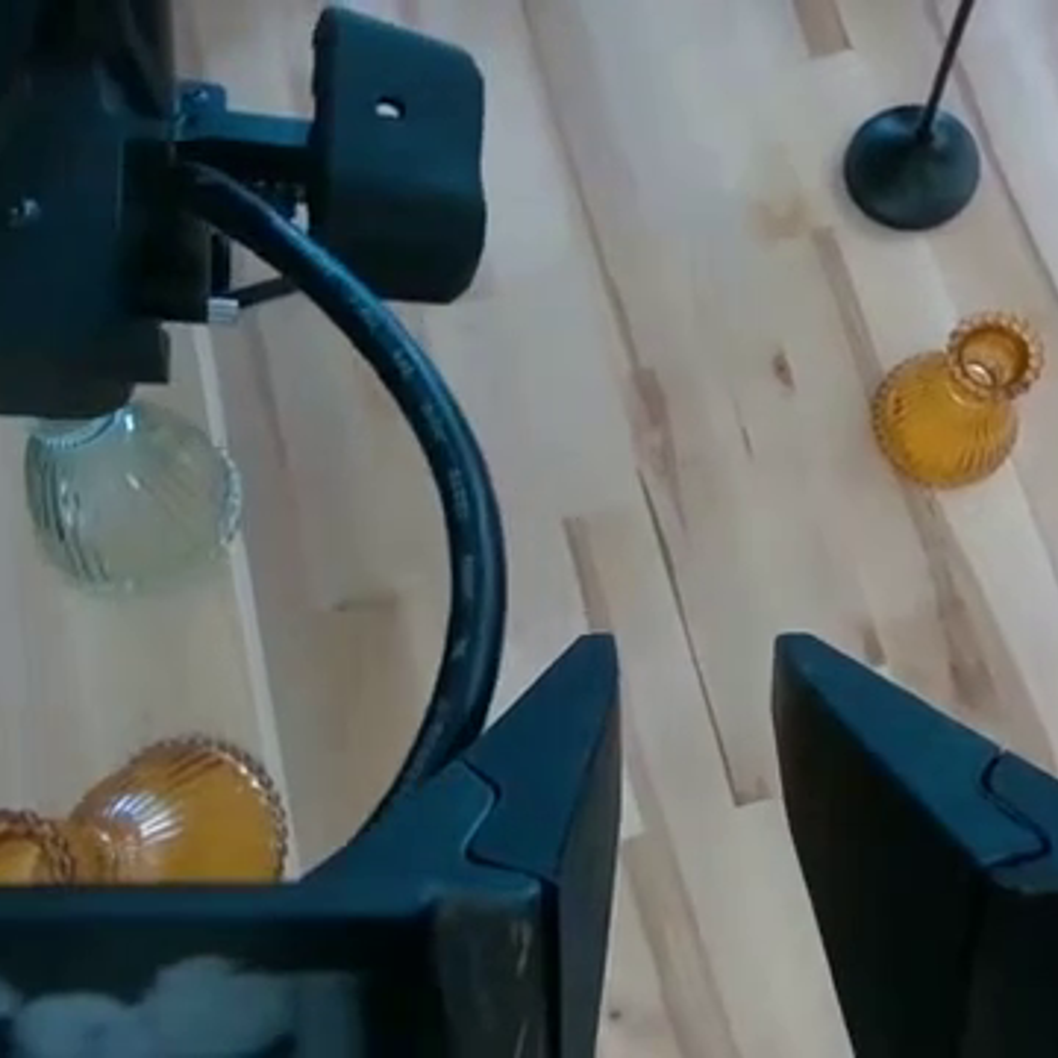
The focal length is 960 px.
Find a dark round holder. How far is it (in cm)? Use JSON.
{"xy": [912, 174], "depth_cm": 48.3}
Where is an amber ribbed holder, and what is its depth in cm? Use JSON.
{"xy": [944, 424], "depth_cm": 43.8}
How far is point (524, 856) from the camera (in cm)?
6.1
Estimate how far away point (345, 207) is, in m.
0.202
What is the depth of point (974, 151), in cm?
49.1
